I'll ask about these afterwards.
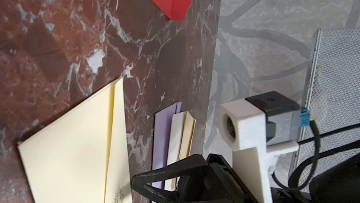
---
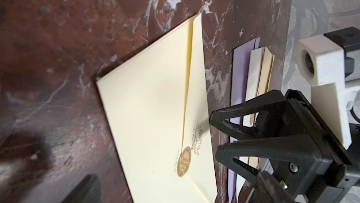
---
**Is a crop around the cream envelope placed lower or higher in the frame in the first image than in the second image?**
lower

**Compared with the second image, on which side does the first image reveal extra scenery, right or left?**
right

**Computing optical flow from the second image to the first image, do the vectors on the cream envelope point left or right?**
left

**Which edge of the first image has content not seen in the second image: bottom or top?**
top

